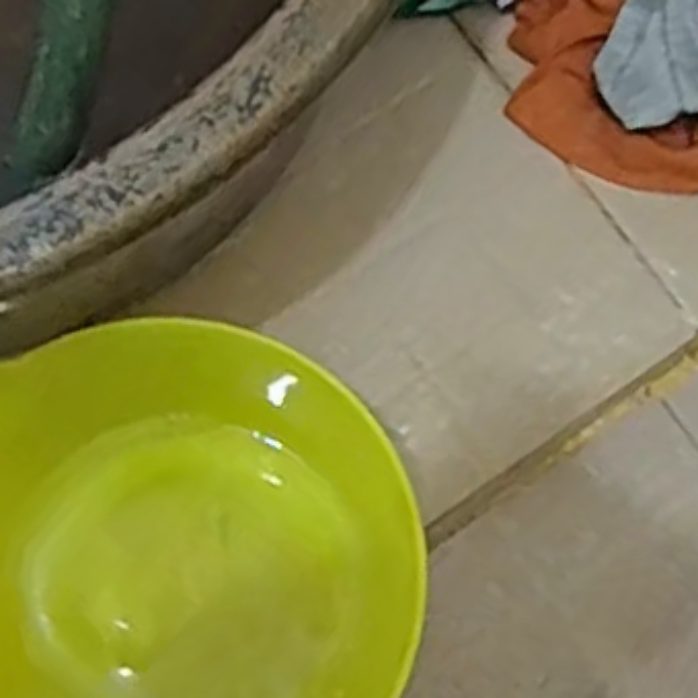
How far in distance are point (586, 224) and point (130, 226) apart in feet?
0.830

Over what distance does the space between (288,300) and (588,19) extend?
0.554ft

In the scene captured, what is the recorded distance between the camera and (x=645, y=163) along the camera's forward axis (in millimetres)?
479

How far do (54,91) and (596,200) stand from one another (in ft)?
0.866

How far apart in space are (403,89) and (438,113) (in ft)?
0.060

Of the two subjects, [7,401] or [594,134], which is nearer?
[7,401]

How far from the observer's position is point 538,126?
1.604 ft

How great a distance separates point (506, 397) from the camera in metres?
0.463

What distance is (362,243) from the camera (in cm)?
47.8

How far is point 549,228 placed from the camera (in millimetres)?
484

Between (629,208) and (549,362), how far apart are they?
76 millimetres

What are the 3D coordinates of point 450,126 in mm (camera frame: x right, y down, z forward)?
(42, -92, 492)

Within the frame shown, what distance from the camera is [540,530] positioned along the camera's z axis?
53.7cm

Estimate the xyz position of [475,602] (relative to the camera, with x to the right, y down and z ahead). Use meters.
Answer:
(0.058, 0.116, 0.526)

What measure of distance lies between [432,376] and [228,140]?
197 millimetres

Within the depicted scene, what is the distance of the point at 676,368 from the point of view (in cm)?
55.4

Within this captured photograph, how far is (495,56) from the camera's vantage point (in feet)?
1.632

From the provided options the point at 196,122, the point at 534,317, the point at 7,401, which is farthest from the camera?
the point at 534,317

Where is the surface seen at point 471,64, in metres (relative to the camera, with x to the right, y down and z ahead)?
(0.052, -0.119, 0.498)

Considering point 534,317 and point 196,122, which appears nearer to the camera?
point 196,122

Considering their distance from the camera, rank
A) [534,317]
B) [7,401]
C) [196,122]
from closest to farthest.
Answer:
[196,122], [7,401], [534,317]

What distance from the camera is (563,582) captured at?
0.531 m
